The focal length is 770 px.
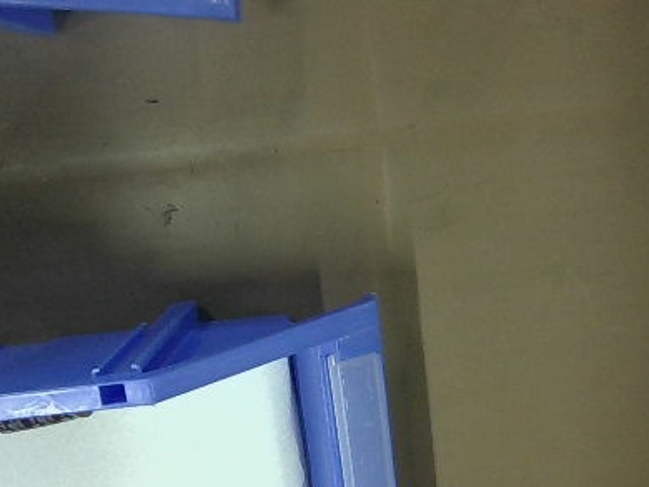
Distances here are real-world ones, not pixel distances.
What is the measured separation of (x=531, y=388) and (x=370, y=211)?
14.1cm

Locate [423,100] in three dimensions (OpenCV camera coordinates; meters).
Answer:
(0.054, -0.077, 0.420)

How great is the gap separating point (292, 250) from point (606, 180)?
0.178m

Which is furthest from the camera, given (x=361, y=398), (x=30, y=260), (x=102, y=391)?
(x=30, y=260)

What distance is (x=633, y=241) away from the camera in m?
0.428

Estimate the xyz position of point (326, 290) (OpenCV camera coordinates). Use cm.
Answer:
(0.1, 2.7, 44.0)

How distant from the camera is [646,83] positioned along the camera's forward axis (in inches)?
16.27

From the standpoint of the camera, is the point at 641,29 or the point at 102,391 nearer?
the point at 102,391

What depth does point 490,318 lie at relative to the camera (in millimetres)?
438

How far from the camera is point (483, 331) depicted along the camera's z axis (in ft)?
1.443

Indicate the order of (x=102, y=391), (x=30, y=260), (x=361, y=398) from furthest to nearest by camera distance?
1. (x=30, y=260)
2. (x=361, y=398)
3. (x=102, y=391)

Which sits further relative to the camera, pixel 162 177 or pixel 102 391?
pixel 162 177

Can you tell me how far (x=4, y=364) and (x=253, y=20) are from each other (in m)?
0.220

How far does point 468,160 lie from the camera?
16.70 inches

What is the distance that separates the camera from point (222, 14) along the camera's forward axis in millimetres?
363

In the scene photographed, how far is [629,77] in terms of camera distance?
41.3cm

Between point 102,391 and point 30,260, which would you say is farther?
point 30,260

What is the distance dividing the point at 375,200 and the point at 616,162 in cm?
13.3

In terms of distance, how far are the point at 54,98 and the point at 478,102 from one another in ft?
0.756

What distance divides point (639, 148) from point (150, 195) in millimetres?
270

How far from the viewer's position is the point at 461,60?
1.363 ft

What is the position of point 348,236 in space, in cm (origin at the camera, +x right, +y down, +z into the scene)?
(1.4, -0.4, 43.4)

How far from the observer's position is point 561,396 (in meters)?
0.445
